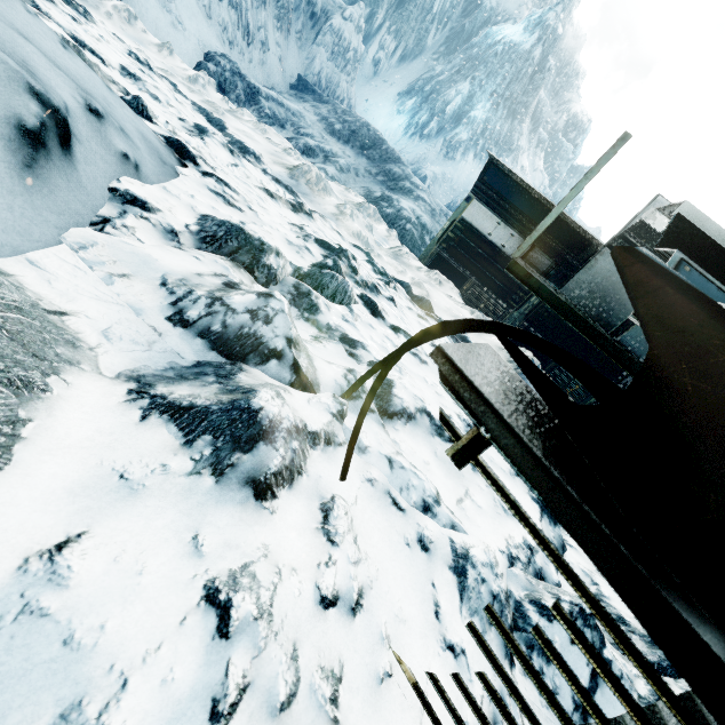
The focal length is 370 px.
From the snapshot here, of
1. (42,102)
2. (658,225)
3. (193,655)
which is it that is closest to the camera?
(193,655)

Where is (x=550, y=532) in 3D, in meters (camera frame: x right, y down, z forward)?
(1.24, 1.12, 2.41)

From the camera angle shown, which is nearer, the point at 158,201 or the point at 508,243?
the point at 158,201

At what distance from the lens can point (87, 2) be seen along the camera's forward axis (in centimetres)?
983

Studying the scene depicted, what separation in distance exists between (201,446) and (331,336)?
1661mm

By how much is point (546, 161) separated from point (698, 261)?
48.1m

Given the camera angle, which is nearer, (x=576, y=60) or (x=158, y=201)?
(x=158, y=201)

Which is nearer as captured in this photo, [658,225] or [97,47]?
[97,47]

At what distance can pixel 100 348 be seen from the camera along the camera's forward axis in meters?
1.22

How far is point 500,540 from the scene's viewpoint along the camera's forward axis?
177cm

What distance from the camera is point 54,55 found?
84.5 inches

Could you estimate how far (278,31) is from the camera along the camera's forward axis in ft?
65.3

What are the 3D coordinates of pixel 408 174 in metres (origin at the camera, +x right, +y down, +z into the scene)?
(2.43, -9.90, 19.21)

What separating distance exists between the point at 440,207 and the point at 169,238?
20.1 meters

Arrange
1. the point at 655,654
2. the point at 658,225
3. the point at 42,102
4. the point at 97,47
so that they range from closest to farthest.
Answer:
the point at 42,102
the point at 655,654
the point at 97,47
the point at 658,225

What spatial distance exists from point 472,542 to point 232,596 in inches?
45.5

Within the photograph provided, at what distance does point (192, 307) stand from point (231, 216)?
178 cm

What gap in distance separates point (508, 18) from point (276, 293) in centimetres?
4982

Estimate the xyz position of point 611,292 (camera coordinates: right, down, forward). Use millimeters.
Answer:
(5927, -1680, 8705)

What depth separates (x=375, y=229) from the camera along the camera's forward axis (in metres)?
13.6

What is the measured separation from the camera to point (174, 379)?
1.27 meters

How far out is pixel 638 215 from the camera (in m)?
8.09

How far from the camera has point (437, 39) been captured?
115 feet
